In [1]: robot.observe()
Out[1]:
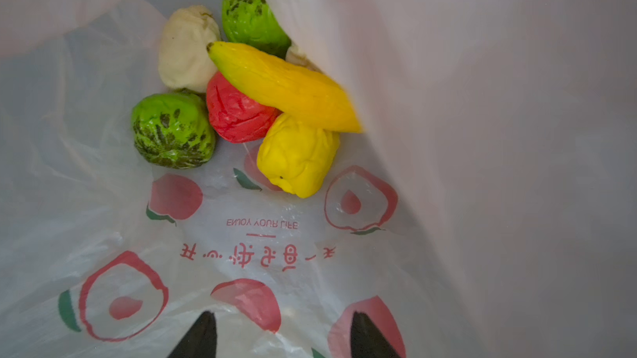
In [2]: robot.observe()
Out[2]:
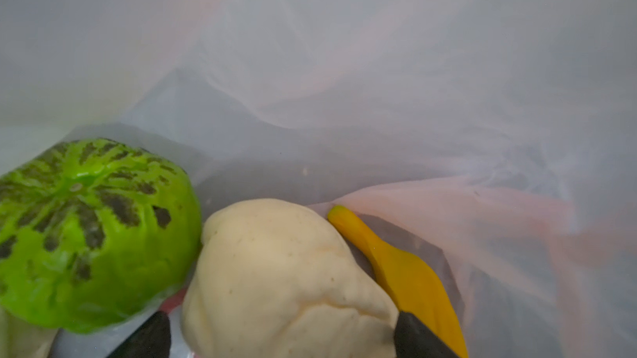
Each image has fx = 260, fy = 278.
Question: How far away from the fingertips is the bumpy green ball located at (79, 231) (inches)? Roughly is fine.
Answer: Distance is 3 inches.

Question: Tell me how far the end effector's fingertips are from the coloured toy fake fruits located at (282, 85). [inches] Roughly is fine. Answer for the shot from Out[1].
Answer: Around 5 inches, I'd say.

